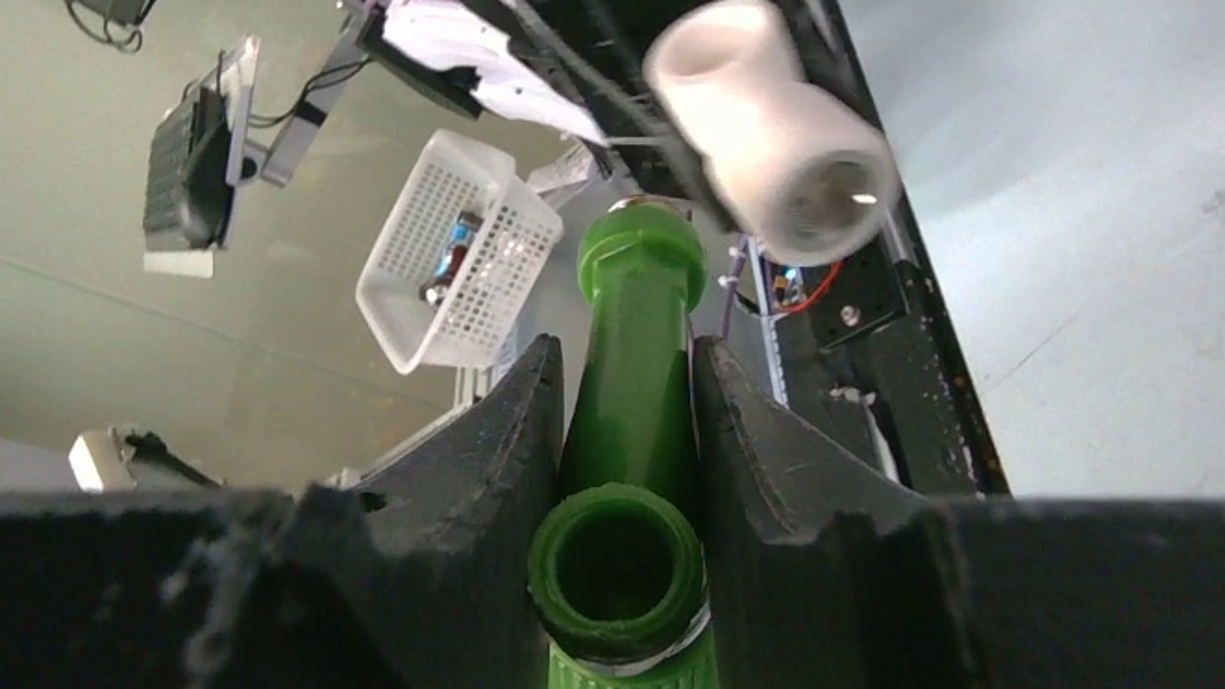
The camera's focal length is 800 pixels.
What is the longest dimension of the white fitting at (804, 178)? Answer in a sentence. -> Taking its longest dimension, the white fitting at (804, 178) measures about 73 mm.
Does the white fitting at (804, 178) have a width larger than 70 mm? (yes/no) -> no
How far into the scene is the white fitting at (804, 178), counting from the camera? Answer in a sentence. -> Along the camera's viewing axis, the white fitting at (804, 178) is 181 mm out.
